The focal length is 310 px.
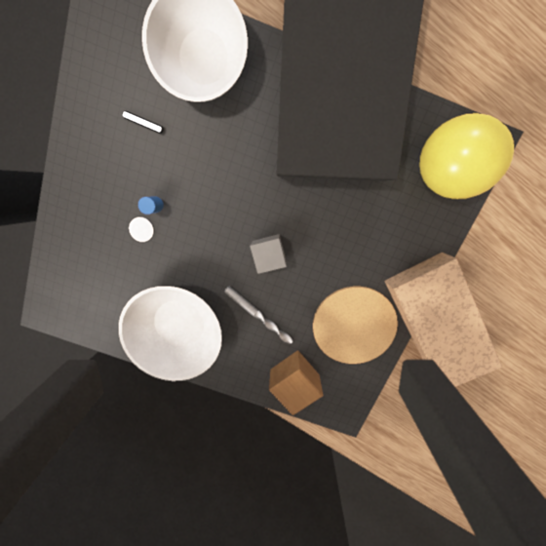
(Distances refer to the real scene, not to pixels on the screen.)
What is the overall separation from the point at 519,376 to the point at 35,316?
55.6 centimetres

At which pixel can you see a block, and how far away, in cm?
(268, 253), 29.4 cm

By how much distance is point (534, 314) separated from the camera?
1.090 ft

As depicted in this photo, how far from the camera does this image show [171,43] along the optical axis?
0.266m

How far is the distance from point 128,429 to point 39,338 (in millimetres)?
765

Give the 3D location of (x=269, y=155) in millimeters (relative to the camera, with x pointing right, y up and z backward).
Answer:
(-3, 113, -297)

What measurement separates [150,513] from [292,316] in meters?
0.472

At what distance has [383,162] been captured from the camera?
0.254 metres

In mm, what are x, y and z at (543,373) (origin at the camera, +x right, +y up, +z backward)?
(308, -115, -351)

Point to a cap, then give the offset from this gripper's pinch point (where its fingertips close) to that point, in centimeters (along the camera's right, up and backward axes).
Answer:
(150,205), offset (-10.8, 9.8, -18.9)

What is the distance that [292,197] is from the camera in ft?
1.005

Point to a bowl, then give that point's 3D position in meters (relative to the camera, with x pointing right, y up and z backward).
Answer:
(170, 332), at (-0.116, -0.067, -0.346)

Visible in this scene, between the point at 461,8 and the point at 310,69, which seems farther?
the point at 461,8

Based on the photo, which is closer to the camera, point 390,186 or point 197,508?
point 390,186

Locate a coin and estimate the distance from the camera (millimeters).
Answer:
(141,229), 318 millimeters

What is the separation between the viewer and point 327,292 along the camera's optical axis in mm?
331

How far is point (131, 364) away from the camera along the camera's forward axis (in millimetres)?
778

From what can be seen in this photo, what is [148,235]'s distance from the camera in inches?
12.58

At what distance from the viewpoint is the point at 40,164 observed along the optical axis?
0.972 m

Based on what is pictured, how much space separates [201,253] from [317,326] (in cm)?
14.8

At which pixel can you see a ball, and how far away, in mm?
[466, 156], 232 mm

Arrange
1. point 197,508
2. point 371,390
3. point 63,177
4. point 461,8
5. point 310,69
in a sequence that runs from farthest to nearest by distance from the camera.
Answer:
1. point 197,508
2. point 371,390
3. point 63,177
4. point 461,8
5. point 310,69

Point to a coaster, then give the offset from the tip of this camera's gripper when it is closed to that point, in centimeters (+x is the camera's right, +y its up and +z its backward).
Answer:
[355,325], offset (9.8, -2.3, -23.3)
